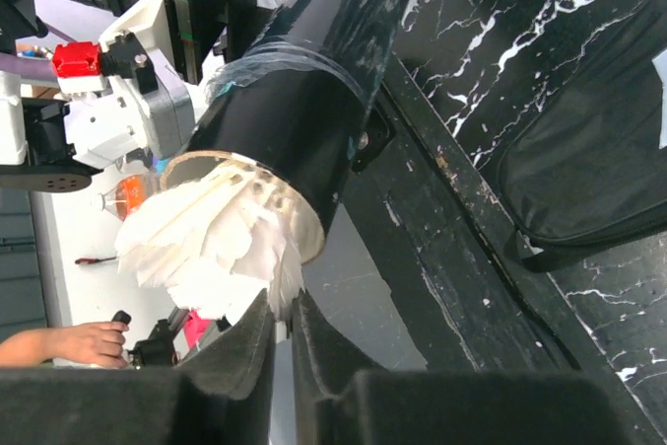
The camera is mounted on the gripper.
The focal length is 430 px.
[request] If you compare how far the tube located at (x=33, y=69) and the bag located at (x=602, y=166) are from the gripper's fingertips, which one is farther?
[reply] the bag
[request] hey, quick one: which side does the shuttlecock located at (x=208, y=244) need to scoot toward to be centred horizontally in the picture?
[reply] right
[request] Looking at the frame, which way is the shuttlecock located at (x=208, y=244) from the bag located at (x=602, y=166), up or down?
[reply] down
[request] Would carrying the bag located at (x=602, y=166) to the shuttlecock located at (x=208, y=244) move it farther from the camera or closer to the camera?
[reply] closer
